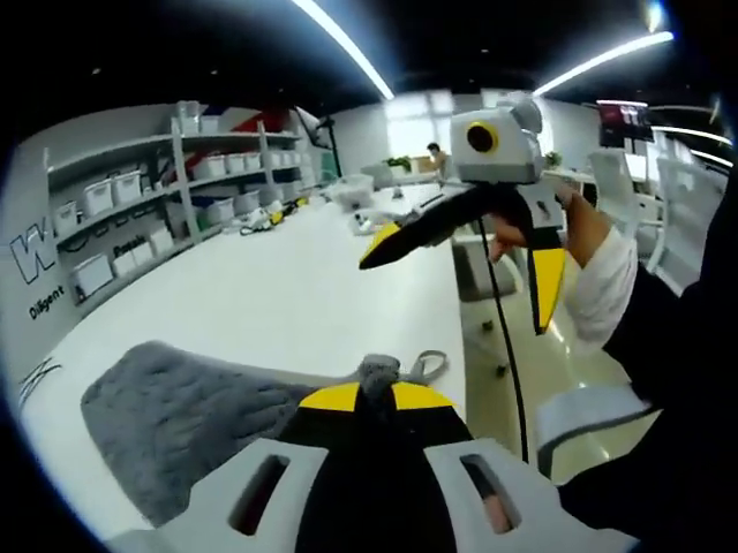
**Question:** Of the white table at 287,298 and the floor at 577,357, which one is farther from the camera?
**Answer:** floor

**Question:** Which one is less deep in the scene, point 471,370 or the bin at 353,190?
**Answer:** bin at 353,190

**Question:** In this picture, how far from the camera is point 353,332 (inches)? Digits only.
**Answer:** 9.4

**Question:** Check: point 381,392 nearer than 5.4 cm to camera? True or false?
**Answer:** False.

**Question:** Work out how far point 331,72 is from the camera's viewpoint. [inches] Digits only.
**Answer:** 117.8

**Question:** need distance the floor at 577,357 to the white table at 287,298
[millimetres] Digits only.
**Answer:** 1420

